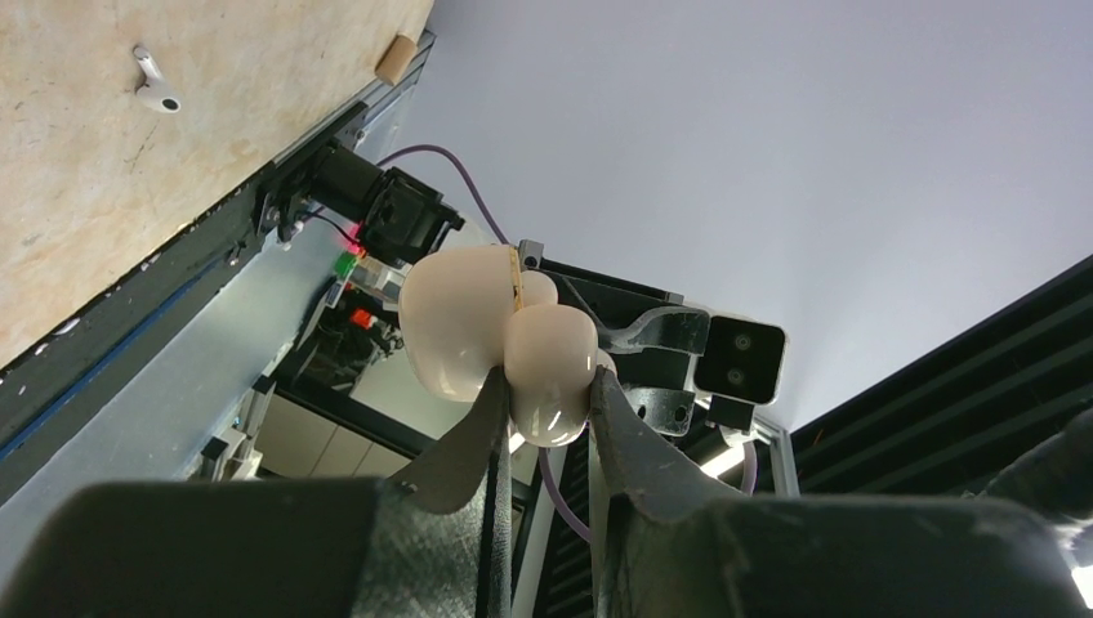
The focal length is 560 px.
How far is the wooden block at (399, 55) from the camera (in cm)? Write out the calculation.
True size ≈ 5.5 cm
Edge pixels: (383, 82), (409, 39)
Apparent size = √((409 − 383)² + (82 − 39)²) = 50 px
Depth = focal length × true size / apparent size = 560 × 5.5 / 50 = 61.6 cm
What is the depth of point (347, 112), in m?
0.581
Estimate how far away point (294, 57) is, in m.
0.398
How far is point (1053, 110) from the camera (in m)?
0.676
